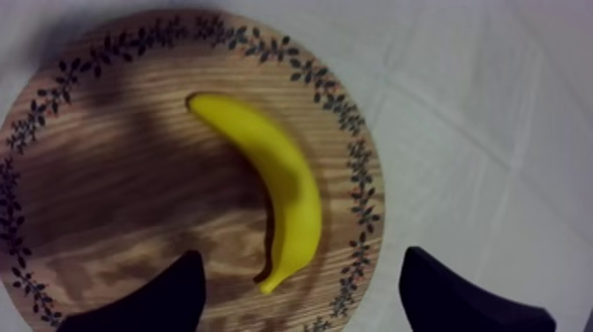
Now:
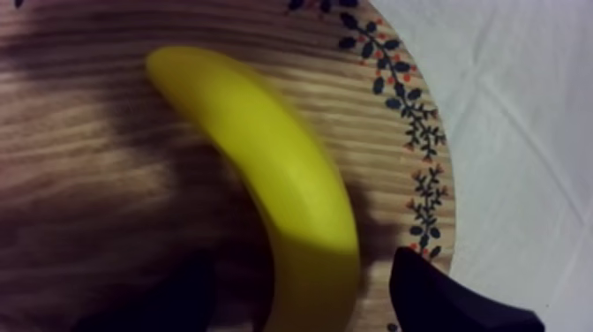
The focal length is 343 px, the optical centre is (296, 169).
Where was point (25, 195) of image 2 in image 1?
[120, 189]
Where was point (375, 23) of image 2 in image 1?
[310, 61]
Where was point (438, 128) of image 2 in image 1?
[358, 115]
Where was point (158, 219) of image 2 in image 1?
[204, 189]
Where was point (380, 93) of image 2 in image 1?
[319, 101]
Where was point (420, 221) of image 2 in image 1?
[357, 172]
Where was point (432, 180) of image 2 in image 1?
[360, 147]
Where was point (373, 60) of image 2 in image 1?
[312, 83]
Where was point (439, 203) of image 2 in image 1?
[368, 161]
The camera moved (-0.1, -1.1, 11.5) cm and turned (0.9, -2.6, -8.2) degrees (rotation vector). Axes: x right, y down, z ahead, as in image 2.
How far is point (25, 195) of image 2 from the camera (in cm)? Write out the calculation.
Same point in image 1: (120, 189)
Lens distortion: too large to triangulate
Depth by eye ≈ 11.2 cm
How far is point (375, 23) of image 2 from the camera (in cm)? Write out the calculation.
Same point in image 1: (310, 61)
Lens distortion: too large to triangulate
Depth by eye ≈ 14.4 cm
